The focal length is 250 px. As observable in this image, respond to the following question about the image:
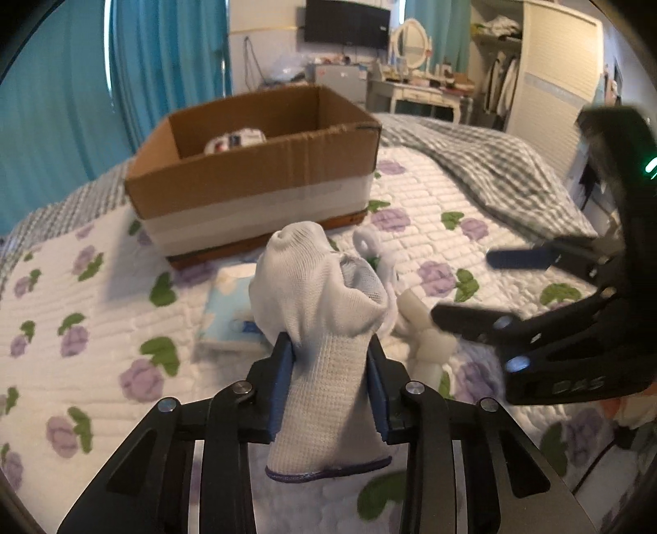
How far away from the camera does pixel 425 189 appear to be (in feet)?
1.047

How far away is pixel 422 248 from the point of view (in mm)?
248

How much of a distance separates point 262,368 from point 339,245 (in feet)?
0.553

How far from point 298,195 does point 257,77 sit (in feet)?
6.390

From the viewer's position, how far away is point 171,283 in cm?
21.2

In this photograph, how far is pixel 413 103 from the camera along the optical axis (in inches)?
70.96

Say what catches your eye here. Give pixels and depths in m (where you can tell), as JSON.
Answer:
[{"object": "light-blue tissue pack", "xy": [230, 312], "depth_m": 0.172}, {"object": "floral quilt", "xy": [82, 288]}, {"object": "white knit glove", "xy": [320, 304], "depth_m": 0.106}, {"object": "open cardboard box", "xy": [255, 173], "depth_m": 0.170}]

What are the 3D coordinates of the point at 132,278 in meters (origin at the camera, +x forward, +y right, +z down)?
(0.211, -0.204, 0.002)

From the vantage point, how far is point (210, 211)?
0.182 metres

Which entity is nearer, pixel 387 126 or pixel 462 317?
pixel 462 317

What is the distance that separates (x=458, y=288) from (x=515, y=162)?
0.947 feet

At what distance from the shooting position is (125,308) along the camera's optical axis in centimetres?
19.0

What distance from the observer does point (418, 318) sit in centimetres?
17.8

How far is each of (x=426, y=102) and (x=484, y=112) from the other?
2.912ft

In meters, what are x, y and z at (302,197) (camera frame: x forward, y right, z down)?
(0.204, -0.020, -0.065)

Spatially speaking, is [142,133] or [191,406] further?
[142,133]

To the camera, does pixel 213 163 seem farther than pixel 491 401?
Yes

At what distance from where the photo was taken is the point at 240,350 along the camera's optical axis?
0.165m
